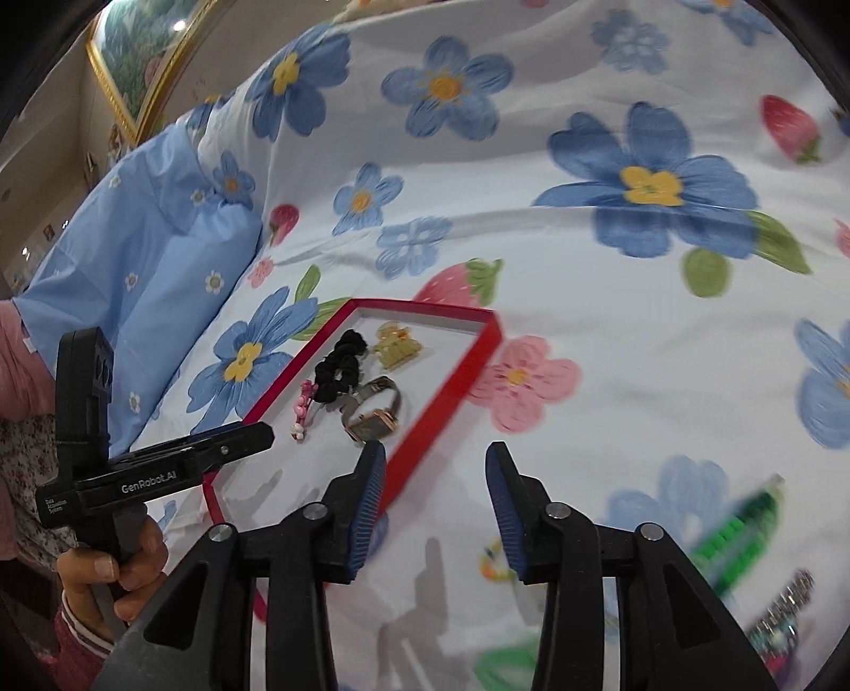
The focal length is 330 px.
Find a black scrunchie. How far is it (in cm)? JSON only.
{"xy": [343, 361], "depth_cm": 31.0}
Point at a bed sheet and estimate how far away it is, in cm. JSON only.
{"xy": [630, 178], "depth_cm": 29.0}
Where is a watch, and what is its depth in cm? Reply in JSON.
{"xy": [379, 423], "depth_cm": 24.1}
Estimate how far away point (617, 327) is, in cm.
21.3
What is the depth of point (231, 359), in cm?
46.0
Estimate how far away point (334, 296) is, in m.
0.431
